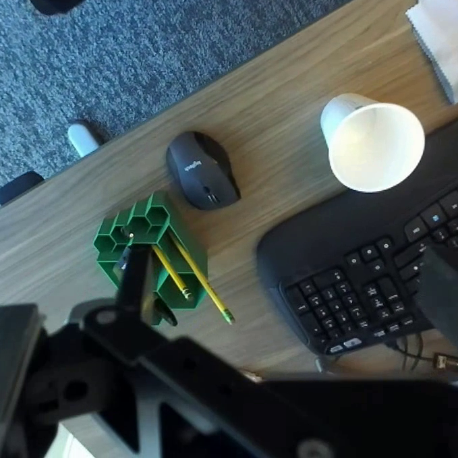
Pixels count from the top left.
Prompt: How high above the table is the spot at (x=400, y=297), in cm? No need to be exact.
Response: ~4 cm

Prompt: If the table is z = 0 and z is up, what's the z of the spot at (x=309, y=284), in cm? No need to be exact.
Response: ~3 cm

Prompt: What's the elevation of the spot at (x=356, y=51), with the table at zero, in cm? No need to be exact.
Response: ~0 cm

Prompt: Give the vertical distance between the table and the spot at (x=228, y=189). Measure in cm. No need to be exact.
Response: ~3 cm

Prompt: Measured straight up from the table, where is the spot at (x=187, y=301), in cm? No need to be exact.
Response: ~7 cm

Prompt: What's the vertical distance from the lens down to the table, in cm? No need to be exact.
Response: ~56 cm

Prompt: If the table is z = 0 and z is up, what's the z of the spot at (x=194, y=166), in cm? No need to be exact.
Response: ~4 cm

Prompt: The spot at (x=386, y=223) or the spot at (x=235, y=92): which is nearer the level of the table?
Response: the spot at (x=235, y=92)

